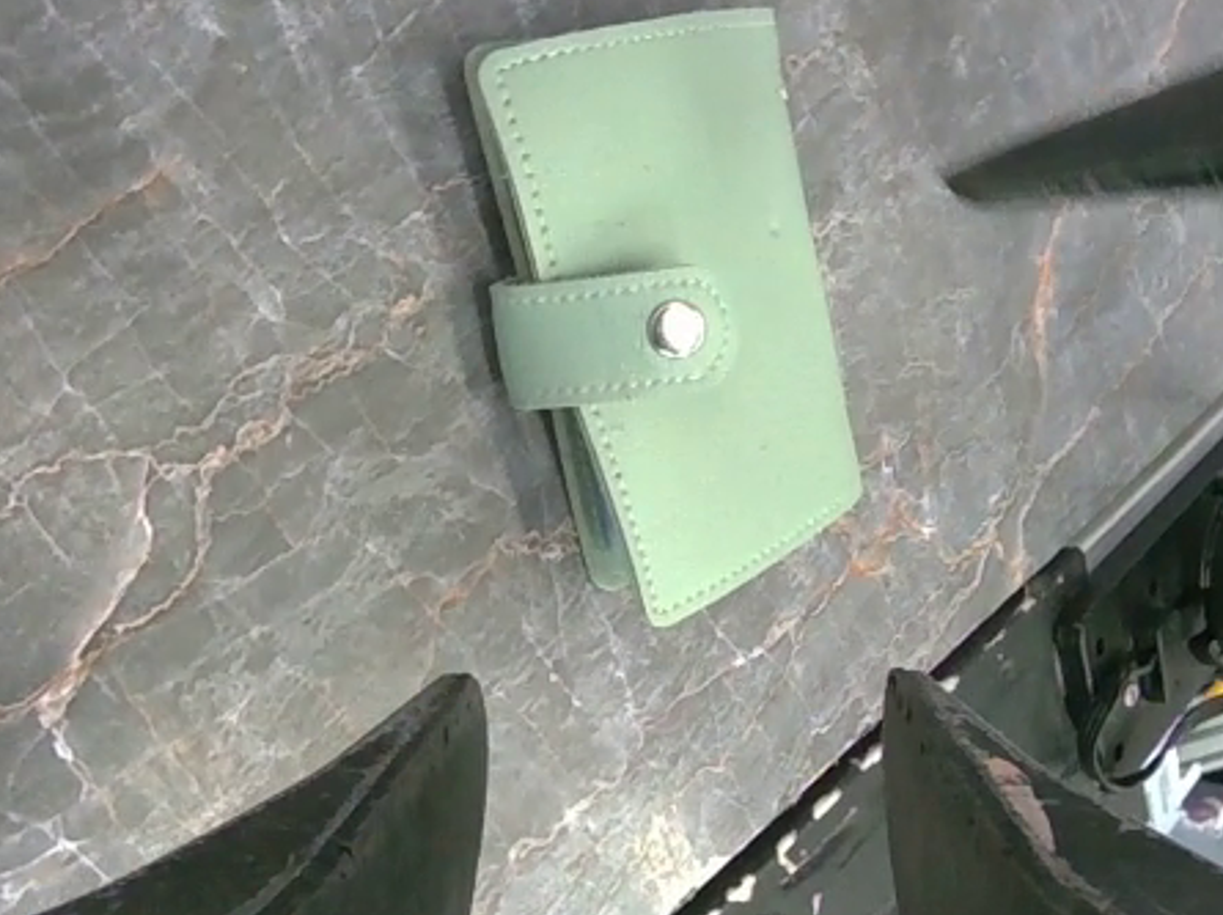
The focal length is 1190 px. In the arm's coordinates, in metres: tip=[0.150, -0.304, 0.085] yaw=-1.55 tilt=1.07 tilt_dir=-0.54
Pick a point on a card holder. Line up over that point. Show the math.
Card holder: pixel (663, 314)
Going straight down, the gripper lands at: (367, 649)
Gap right in the image ≈ 0.037 m
Gap up in the image ≈ 0.057 m
Image right, in the arm's axes = (cos(yaw), sin(yaw)) = (cos(-1.55), sin(-1.55)) = (0.021, -1.000)
Image up, in the arm's axes = (-sin(yaw), cos(yaw)) = (1.000, 0.021)
Move = gap right · image right + gap up · image up = 0.037 · (0.021, -1.000) + 0.057 · (1.000, 0.021) = (0.058, -0.036) m
Target = tip + move = (0.150, -0.304) + (0.058, -0.036) = (0.208, -0.340) m
Distance to move = √(0.058² + (-0.036)²) = 0.068 m
Already lined up (within 0.02 m)? 0.068 ≥ 0.02, so no
